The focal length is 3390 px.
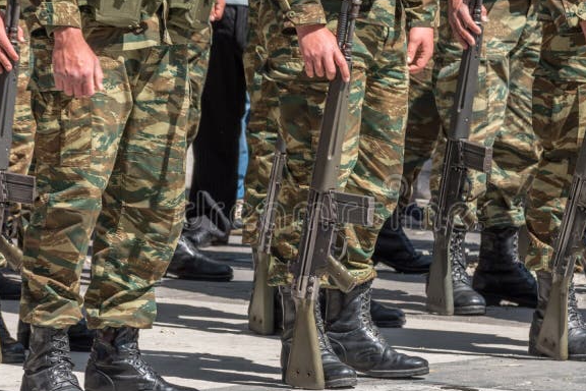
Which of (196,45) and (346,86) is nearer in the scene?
(346,86)

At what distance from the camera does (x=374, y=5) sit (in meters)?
10.7

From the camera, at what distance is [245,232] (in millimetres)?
13745

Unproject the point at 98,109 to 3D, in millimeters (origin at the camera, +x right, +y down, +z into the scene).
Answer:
(-532, -235, 9273)

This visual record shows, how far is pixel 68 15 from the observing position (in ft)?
29.4

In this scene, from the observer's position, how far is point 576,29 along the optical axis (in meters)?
12.2

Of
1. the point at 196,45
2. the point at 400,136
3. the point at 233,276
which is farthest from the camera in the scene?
the point at 233,276

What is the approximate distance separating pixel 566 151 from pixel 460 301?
2.19 meters

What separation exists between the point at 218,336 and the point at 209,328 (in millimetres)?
433

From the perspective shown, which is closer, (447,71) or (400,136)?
(400,136)

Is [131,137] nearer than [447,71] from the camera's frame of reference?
Yes

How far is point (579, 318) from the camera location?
12246 millimetres

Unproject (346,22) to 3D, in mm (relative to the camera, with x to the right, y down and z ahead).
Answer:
(162, -523, 10289)

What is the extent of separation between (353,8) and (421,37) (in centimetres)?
155

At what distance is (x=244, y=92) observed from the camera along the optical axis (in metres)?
18.1

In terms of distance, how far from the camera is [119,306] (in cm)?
968

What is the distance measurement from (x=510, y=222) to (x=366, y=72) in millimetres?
4402

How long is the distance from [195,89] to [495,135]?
81.0 inches

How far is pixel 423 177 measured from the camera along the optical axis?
81.0 feet

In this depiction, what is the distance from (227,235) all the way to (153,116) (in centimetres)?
919

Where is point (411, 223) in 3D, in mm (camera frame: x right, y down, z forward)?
(721, 170, 20649)

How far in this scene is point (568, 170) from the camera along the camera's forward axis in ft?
40.4

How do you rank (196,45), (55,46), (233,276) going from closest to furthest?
(55,46) → (196,45) → (233,276)
